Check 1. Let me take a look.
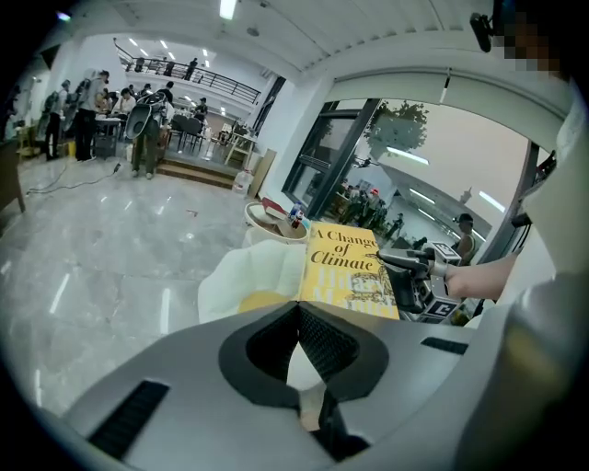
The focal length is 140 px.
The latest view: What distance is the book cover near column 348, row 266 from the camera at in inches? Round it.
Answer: about 9 inches
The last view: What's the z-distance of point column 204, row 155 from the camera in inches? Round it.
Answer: about 87 inches
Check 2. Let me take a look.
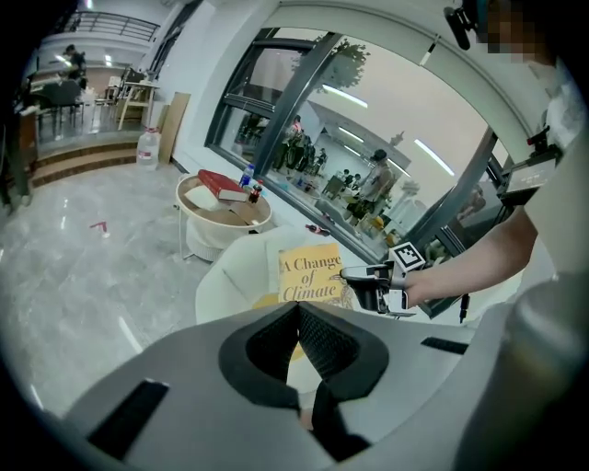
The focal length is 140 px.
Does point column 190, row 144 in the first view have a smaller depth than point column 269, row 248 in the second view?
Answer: no
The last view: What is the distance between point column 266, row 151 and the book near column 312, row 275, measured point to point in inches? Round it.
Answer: about 48 inches
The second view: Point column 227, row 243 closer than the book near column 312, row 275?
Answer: no
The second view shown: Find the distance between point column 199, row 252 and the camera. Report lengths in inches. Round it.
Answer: about 27 inches
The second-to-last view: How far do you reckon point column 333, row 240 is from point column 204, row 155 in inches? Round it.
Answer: about 124 inches
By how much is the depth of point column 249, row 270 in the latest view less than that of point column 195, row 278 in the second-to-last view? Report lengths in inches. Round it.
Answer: 8 inches
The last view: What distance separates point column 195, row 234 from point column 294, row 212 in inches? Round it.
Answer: about 29 inches
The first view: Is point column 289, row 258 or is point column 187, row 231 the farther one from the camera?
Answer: point column 187, row 231
